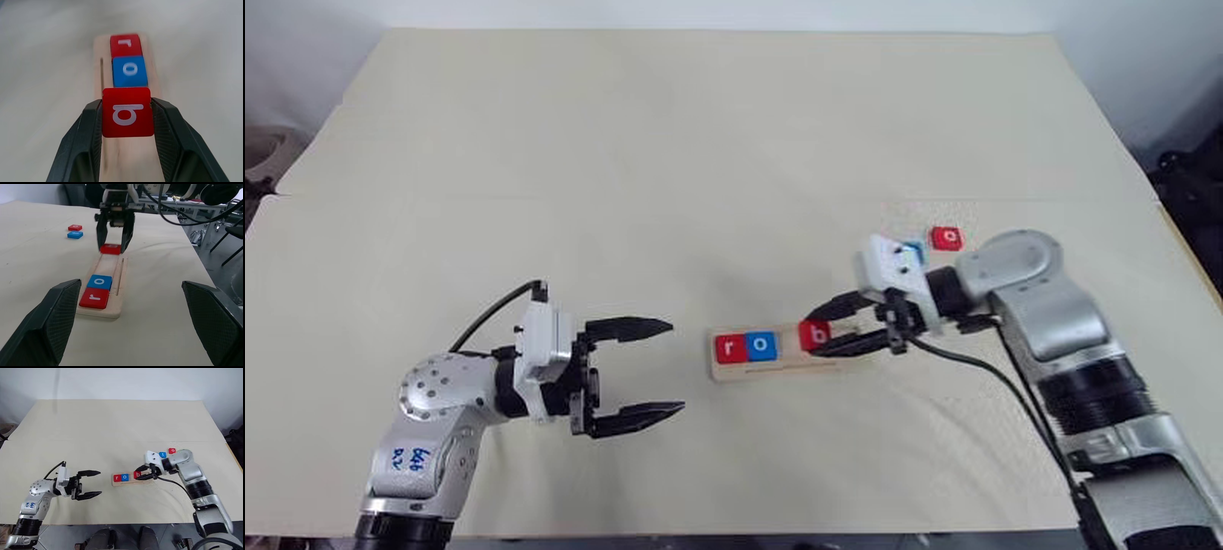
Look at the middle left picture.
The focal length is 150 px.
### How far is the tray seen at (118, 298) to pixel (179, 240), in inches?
13.3 in

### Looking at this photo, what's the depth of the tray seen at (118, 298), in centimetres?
21.4 cm

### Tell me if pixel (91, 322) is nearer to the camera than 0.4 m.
yes

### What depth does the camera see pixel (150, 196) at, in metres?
0.293 m

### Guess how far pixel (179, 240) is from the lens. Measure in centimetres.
46.1 cm

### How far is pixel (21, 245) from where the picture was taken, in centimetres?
35.9 cm

